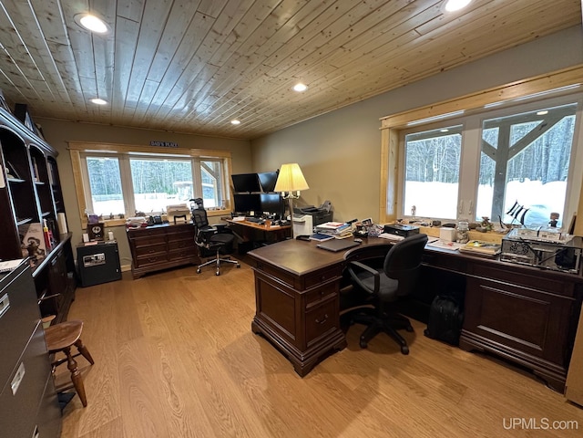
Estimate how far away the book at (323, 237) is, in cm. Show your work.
Endpoints: (310, 235), (332, 238)
Real size ~ 23.7 cm
Size in pixels = sqrt((332 - 310)**2 + (238 - 235)**2) = 22 px
Focal length ~ 240 px
Depth = focal length * real size / size in pixels = 240 * 23.7 / 22 = 258.5 cm
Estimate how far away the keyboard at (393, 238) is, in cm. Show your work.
Endpoints: (379, 235), (402, 240)
Real size ~ 24.9 cm
Size in pixels = sqrt((402 - 379)**2 + (240 - 235)**2) = 24 px
Depth = focal length * real size / size in pixels = 240 * 24.9 / 24 = 249.0 cm
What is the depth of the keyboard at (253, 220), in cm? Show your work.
Endpoints: (245, 218), (263, 221)
Real size ~ 33.2 cm
Size in pixels = sqrt((263 - 245)**2 + (221 - 218)**2) = 18 px
Depth = focal length * real size / size in pixels = 240 * 33.2 / 18 = 442.7 cm
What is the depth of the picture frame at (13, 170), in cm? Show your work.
Endpoints: (7, 161), (19, 179)
Real size ~ 20.6 cm
Size in pixels = sqrt((19 - 7)**2 + (179 - 161)**2) = 22 px
Depth = focal length * real size / size in pixels = 240 * 20.6 / 22 = 224.7 cm
